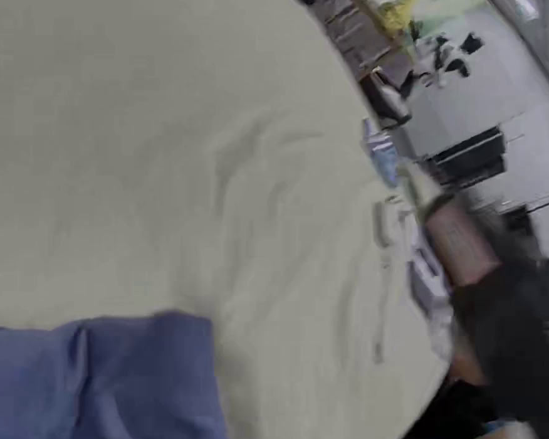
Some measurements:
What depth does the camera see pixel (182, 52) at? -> 0.368 m.
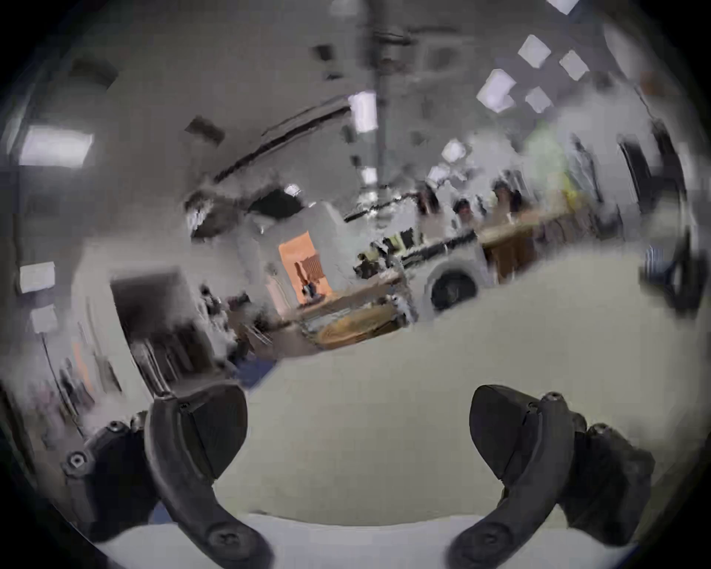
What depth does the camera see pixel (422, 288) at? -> 1.337 m.
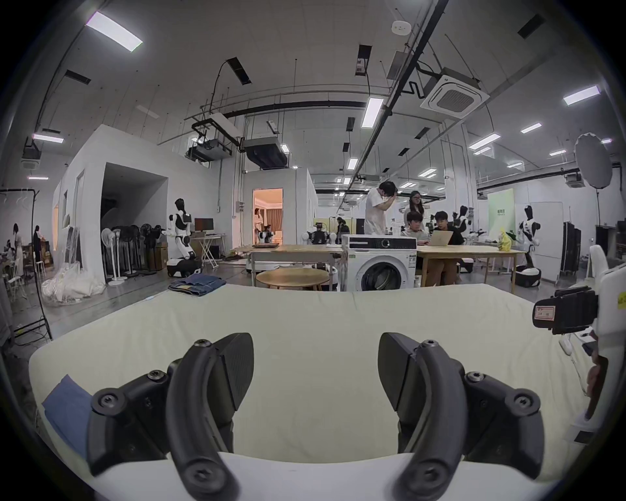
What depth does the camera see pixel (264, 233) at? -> 3.488 m.
